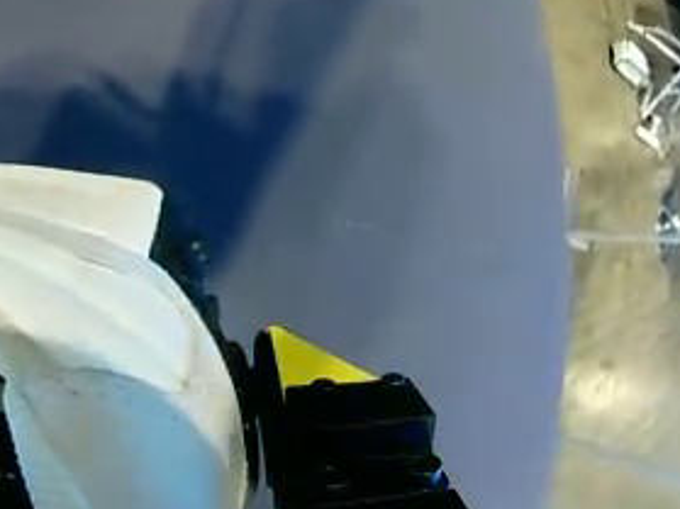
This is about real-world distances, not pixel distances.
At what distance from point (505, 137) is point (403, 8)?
16.0 cm

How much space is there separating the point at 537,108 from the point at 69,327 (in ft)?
1.711

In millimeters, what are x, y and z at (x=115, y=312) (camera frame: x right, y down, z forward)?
(-33, 10, 72)

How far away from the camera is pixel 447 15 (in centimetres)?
42.9

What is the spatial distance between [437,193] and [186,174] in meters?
0.215

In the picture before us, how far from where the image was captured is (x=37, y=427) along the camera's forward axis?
0.061 m

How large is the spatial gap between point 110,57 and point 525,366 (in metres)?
0.486

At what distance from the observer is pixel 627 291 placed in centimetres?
209.7

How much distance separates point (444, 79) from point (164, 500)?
426 mm

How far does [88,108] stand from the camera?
11.41 inches

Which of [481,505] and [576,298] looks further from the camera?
[576,298]

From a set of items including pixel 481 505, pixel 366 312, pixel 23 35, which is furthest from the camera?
pixel 481 505

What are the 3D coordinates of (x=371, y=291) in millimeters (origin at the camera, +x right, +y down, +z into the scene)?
(26, 29, 411)

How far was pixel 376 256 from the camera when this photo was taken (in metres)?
0.410

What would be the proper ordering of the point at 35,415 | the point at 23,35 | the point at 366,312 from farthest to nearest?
the point at 366,312 > the point at 23,35 > the point at 35,415

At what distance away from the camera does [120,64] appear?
0.296m

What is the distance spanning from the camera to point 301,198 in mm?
372

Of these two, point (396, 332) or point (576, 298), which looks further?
point (576, 298)

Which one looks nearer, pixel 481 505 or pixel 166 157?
pixel 166 157

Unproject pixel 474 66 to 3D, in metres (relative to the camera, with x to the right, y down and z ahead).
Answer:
(0.131, -0.166, 0.449)

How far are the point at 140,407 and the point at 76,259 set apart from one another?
25 mm

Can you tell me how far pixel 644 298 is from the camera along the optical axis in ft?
7.214

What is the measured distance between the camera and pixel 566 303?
0.548 m
